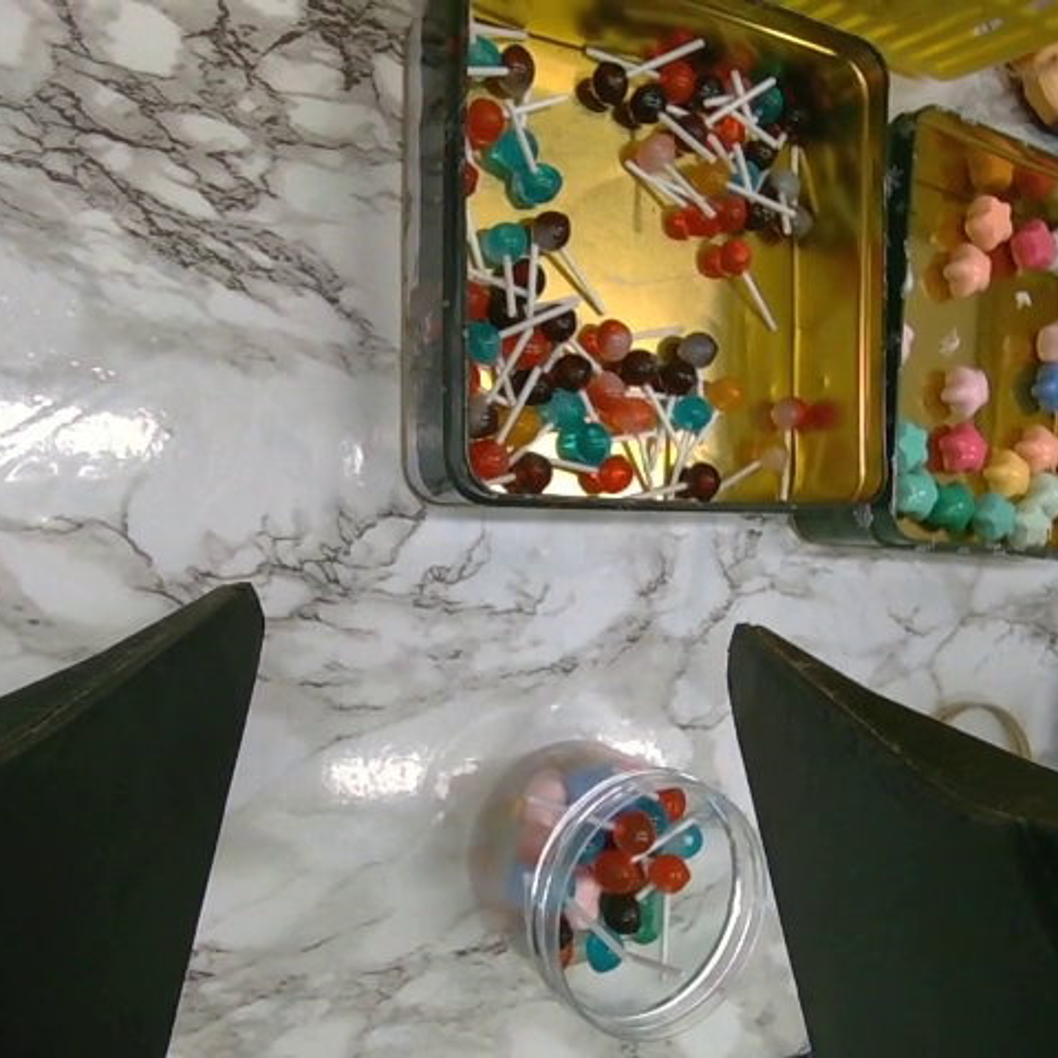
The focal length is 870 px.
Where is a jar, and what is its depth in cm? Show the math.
Location: (616, 869)
Edges: (547, 983), (686, 774)
Size in pixels = √((686 - 547)² + (983 - 774)²) = 251 px
Physical size ≈ 7.8 cm
Depth = focal length · physical size / size in pixels = 870 · 7.8 / 251 = 27.0 cm
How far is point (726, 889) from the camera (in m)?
0.358
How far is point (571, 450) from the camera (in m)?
0.313
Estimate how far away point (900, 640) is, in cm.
39.9
